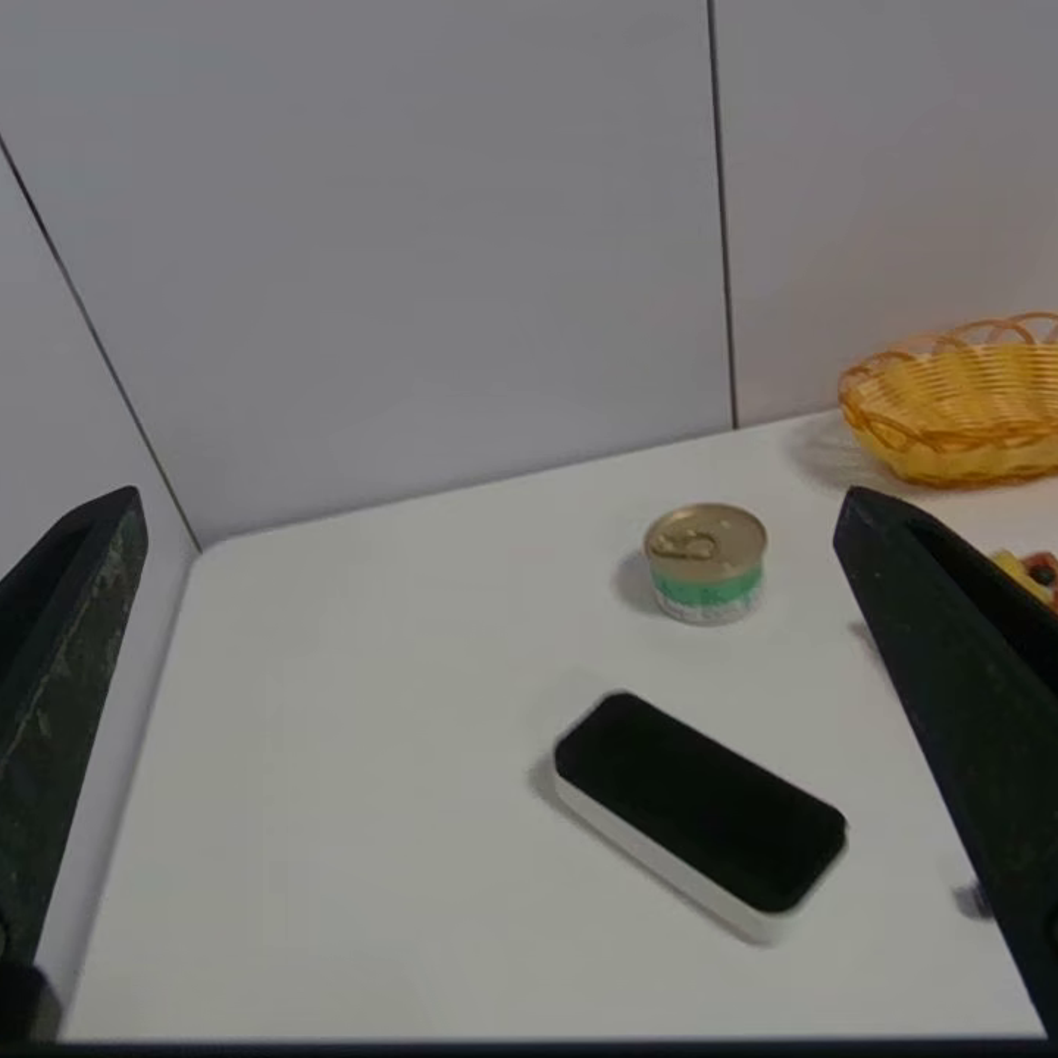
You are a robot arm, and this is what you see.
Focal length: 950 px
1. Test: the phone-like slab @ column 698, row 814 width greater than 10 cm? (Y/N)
N.
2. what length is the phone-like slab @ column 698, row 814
12.2 cm.
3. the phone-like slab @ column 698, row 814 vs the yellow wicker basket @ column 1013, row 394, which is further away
The yellow wicker basket.
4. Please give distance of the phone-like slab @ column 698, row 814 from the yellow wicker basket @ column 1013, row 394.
35.4 cm.
